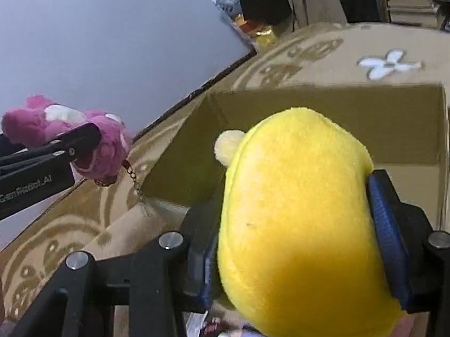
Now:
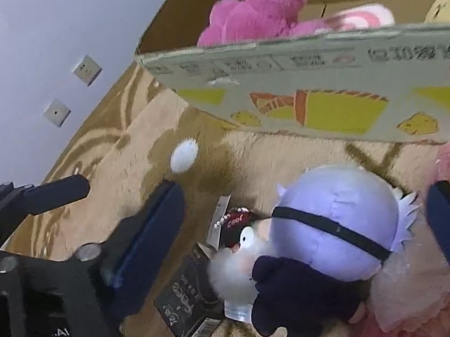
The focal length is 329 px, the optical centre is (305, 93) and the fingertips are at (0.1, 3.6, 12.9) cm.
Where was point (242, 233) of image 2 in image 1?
out of view
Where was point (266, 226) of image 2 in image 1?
[238, 336]
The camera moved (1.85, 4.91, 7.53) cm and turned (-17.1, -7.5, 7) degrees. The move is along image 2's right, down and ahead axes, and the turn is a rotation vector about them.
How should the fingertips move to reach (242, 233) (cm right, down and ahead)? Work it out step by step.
Same point in image 1: out of view, so can't triangulate
Estimated depth ≈ 17.7 cm
Right of the camera ≈ -3.7 cm
Down from the camera ≈ 8.2 cm
From the fingertips = (right, down, depth) - fingertips = (-3.7, 8.2, 17.7) - (0.1, 3.6, 12.9) = (-3.8, 4.6, 4.8) cm
Is that point where the fingertips would close? no
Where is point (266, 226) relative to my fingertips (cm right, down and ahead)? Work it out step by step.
Same point in image 1: (238, 336)
Lens distortion: too large to triangulate
Estimated depth ≈ 17.1 cm
Right of the camera ≈ -2.2 cm
Down from the camera ≈ 7.4 cm
From the fingertips = (right, down, depth) - fingertips = (-2.2, 7.4, 17.1) - (0.1, 3.6, 12.9) = (-2.3, 3.8, 4.2) cm
Is that point where the fingertips would close? no
